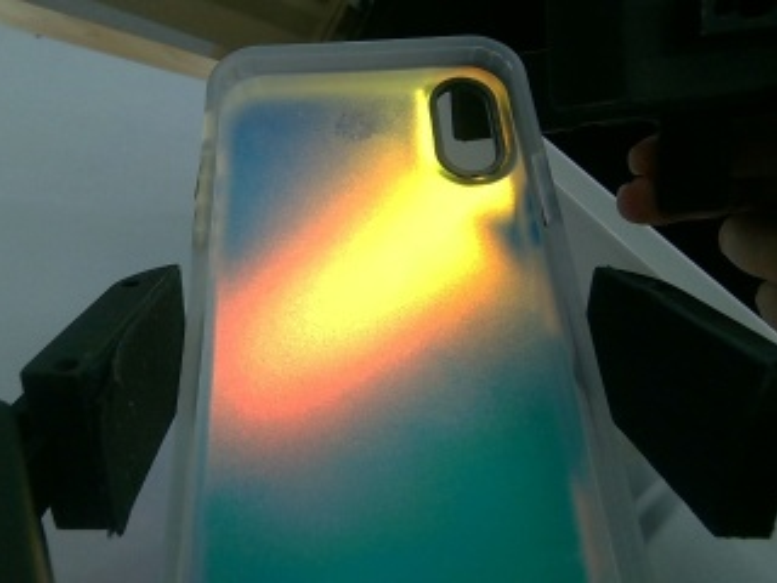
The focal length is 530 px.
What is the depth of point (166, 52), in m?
0.452
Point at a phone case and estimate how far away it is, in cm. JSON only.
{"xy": [389, 455], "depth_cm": 7.6}
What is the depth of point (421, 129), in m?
0.103
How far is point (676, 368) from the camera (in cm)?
7.5
